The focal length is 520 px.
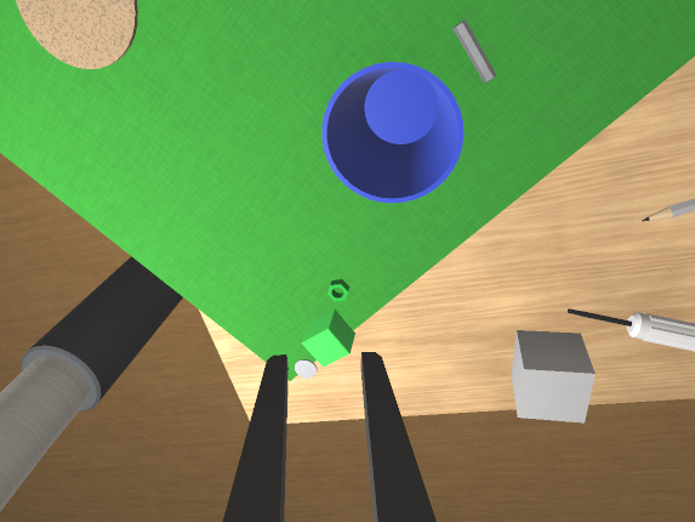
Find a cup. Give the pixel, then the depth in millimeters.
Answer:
[392,132], 370 millimeters

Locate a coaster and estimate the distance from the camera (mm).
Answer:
(79,16), 366 mm

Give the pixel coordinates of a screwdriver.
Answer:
(661, 330)

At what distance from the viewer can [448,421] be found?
1362mm

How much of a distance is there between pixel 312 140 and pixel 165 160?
0.405ft

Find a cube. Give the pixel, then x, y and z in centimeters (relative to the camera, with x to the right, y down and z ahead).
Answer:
(329, 338), at (-1.6, 6.4, 43.4)

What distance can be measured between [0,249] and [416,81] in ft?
4.514

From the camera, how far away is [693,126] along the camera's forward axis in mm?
343

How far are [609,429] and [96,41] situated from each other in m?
1.352

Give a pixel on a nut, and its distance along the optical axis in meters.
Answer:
[335, 294], 0.443 meters

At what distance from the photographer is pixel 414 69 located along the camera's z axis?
10.98 inches

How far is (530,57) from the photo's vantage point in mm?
336

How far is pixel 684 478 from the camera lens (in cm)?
132.1

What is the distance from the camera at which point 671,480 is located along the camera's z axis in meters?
1.330

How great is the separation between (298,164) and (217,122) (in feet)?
0.225

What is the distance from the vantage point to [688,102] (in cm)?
33.7

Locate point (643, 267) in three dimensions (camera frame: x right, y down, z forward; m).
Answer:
(0.220, 0.005, 0.394)

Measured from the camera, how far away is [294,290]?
1.489 ft

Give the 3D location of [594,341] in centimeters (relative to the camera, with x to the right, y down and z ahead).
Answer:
(20.2, 6.6, 43.1)
